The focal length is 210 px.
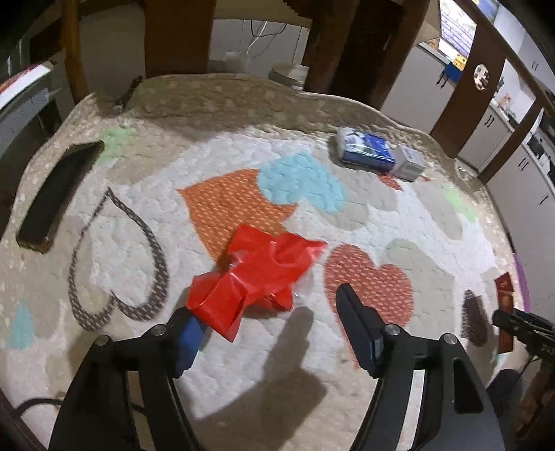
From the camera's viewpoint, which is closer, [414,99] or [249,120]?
[249,120]

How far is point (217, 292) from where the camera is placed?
8.9 centimetres

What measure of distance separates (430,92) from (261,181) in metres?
1.772

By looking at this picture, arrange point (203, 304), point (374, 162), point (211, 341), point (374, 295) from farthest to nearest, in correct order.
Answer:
point (374, 162)
point (374, 295)
point (211, 341)
point (203, 304)

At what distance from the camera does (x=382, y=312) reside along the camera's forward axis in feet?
0.480

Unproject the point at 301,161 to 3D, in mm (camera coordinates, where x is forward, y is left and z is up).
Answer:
(226, -28, 77)

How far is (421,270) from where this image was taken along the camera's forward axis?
0.177 meters

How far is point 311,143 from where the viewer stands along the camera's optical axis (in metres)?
0.251

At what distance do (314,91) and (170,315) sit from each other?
273 mm

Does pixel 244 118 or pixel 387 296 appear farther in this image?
pixel 244 118

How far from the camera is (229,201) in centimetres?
18.0

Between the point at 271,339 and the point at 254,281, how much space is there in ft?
0.182

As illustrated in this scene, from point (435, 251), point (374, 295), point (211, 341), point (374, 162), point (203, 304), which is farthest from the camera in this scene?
point (374, 162)

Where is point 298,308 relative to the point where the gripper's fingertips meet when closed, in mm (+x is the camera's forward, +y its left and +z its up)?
(10, -16, -18)

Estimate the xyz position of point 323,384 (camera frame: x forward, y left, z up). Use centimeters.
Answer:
(11.3, -3.2, -10.3)

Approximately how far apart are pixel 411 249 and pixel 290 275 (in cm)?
15.3

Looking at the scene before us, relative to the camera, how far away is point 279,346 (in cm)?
12.5

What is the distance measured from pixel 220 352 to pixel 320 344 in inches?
2.65

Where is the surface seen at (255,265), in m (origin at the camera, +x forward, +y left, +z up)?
(0.104, 0.010, -0.017)

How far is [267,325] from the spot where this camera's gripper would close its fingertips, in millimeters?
28

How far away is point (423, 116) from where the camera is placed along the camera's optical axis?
4.079 feet

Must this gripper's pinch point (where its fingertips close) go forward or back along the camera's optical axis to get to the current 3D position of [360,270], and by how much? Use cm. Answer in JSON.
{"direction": "forward", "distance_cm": 3.3}

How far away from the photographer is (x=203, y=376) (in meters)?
0.107

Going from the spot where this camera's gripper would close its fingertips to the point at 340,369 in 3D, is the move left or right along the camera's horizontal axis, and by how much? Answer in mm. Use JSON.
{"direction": "right", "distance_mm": 45}

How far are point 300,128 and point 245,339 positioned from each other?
0.248 m

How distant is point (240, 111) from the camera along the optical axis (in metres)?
0.240

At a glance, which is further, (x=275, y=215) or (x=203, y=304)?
(x=275, y=215)
